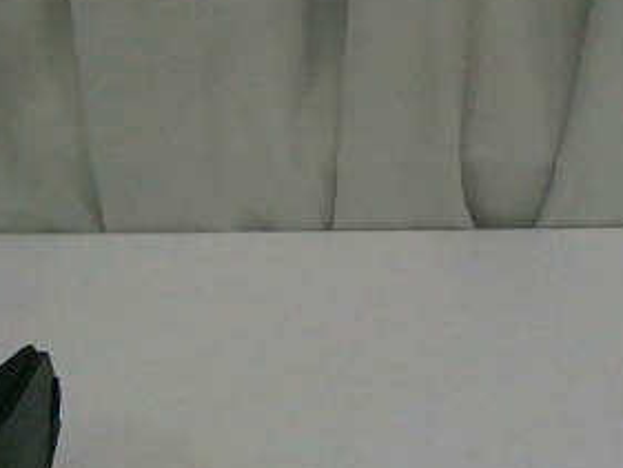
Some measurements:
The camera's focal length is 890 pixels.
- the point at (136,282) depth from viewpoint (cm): 53.6
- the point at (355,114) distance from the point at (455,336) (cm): 13.6
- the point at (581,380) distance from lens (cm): 47.2
